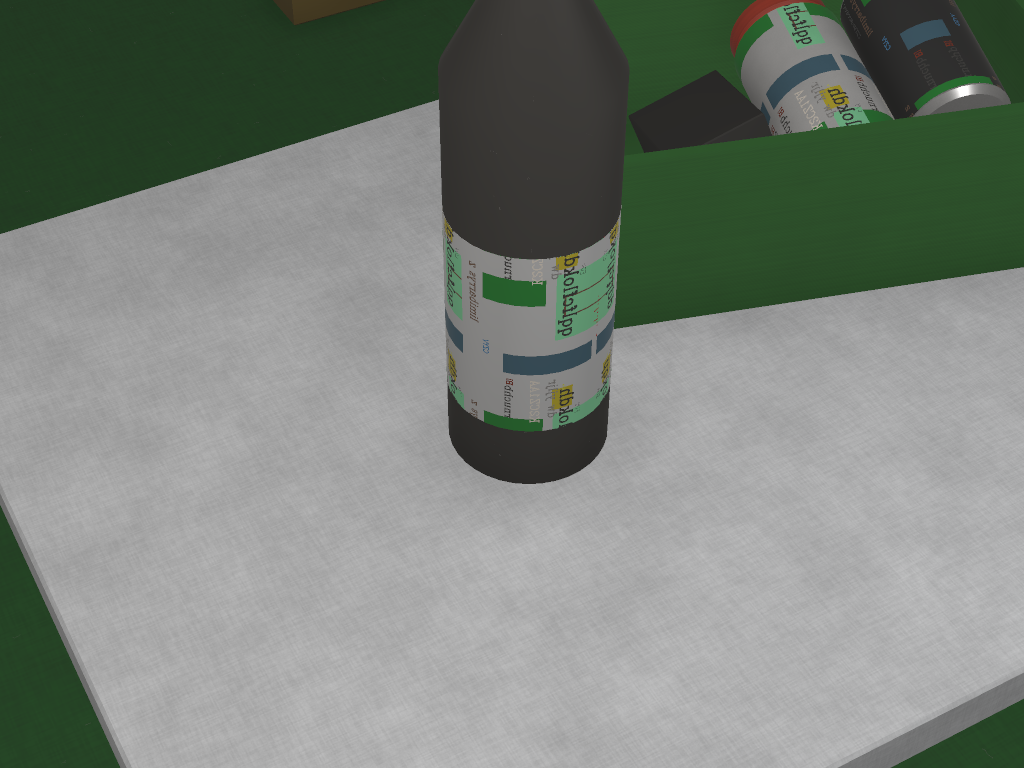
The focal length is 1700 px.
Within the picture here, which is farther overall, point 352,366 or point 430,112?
point 430,112

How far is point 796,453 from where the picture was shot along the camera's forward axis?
92.8 centimetres

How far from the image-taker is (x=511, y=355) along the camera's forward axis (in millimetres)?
848

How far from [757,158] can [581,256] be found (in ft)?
0.571

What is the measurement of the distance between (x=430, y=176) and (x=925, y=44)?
1.054 ft

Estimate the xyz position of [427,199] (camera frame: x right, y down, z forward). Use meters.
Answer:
(-0.054, -0.118, 1.091)

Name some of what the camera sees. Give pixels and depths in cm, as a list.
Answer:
- can (921, 56): 100.1 cm

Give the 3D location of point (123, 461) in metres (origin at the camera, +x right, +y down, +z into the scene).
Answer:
(-0.210, 0.042, 0.921)

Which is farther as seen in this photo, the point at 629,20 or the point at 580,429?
the point at 629,20

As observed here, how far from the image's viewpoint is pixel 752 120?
1.005 meters

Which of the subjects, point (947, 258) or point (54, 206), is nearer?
point (947, 258)

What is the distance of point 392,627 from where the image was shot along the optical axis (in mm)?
840

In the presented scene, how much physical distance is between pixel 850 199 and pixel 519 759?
0.386 m

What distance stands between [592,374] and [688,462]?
0.087m

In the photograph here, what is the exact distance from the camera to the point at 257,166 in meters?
1.115

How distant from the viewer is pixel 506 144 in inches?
29.95

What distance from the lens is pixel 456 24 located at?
241.0cm

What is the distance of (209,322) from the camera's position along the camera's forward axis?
39.52 inches
